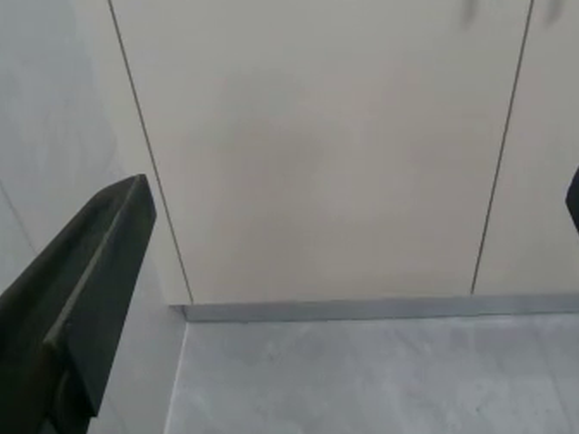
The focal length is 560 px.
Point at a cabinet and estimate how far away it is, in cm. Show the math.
Position in the image: (288, 104)
Endpoints: (140, 100), (509, 100)
Span in pixels = 509 - 140 = 369 px
Actual span ~ 36.3 cm
Distance from the camera = focal length * actual span / span in pixels = 560 * 36.3 / 369 = 55.1 cm
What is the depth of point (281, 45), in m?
0.515
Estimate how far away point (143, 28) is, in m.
0.500
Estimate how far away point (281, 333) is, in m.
0.838
